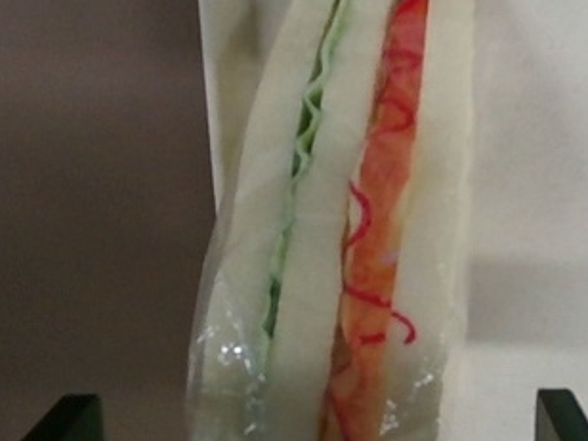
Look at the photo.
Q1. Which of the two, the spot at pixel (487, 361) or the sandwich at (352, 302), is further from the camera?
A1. The spot at pixel (487, 361) is deeper.

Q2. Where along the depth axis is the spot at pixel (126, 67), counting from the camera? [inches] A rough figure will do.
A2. Close to 9 in.

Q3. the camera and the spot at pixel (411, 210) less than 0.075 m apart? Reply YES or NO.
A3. NO

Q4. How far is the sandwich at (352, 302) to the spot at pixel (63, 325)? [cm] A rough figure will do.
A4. Straight line: 15 cm.

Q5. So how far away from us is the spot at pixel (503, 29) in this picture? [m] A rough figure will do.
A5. I'd estimate 0.18 m.

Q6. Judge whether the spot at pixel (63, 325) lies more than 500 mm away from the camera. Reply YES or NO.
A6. NO

